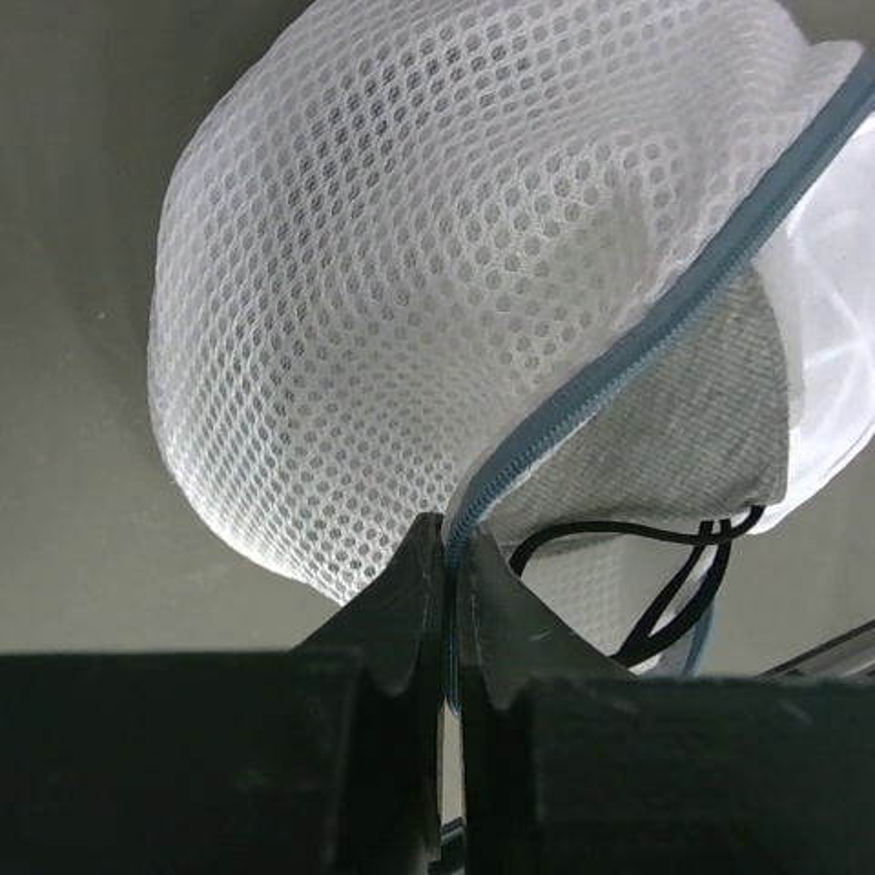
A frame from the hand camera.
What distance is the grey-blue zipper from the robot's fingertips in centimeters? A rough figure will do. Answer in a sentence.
The grey-blue zipper sits 9 cm from the gripper's fingertips.
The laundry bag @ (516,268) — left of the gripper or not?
No.
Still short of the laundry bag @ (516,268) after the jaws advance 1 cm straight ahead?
Yes.
